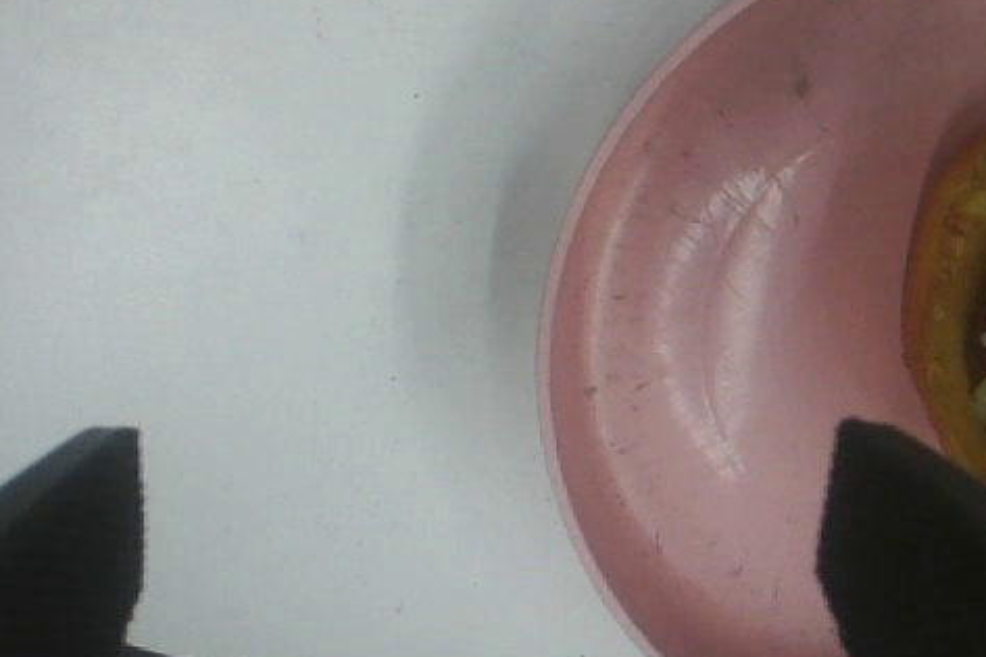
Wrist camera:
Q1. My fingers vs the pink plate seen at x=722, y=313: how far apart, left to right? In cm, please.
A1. right 6.4

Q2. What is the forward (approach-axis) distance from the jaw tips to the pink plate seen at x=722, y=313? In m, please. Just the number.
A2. 0.139

